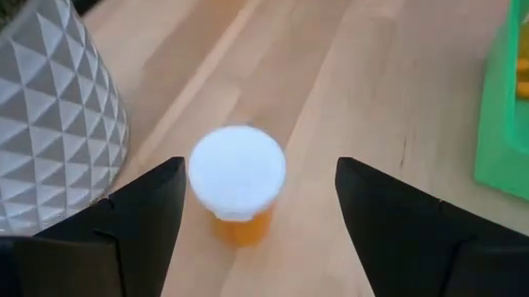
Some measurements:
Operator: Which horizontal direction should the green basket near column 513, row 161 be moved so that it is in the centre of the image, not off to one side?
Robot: left
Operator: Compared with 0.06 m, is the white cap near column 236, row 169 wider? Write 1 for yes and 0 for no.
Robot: 0
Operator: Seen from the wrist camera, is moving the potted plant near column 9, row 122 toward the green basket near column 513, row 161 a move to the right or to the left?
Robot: right
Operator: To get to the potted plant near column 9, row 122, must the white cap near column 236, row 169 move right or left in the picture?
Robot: left
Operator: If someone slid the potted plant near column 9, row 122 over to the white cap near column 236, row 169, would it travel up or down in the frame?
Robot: down
